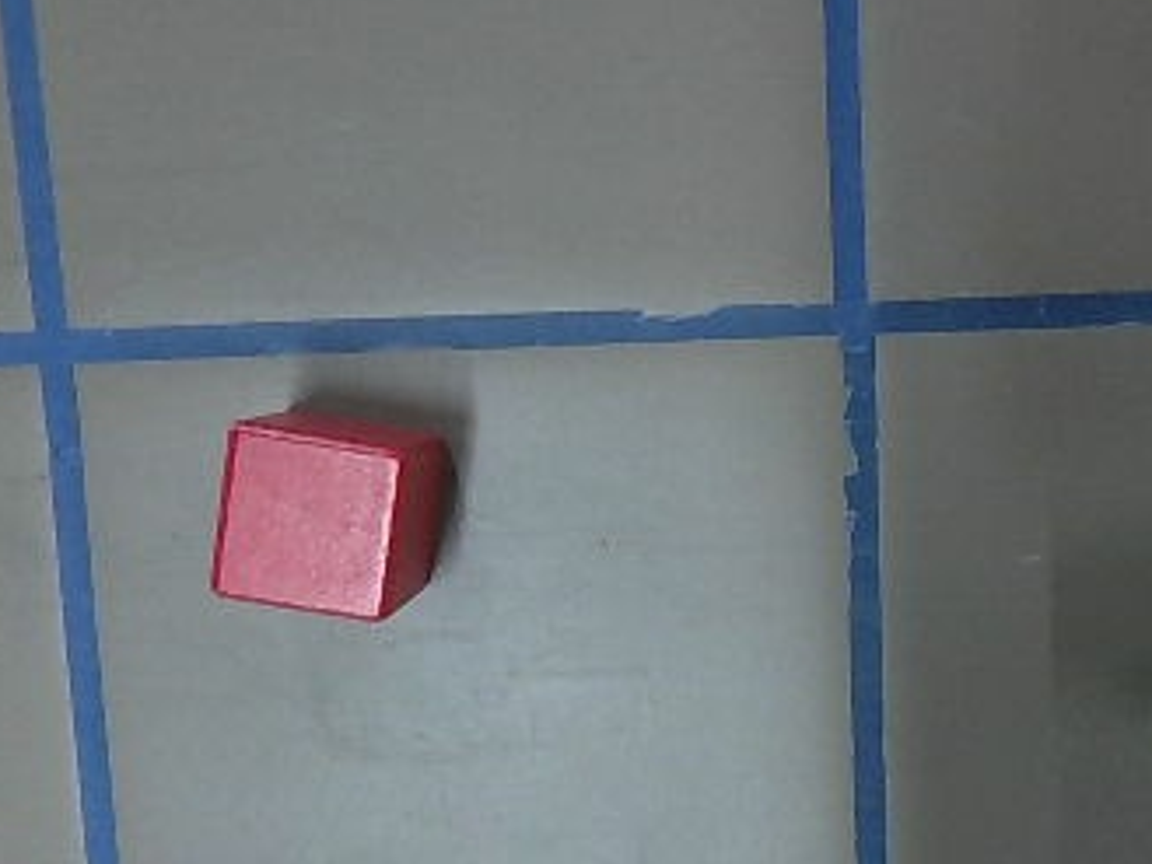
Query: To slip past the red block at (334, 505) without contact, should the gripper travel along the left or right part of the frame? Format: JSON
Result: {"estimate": "right"}
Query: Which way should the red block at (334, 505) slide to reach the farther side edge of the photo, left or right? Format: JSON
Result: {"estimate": "right"}
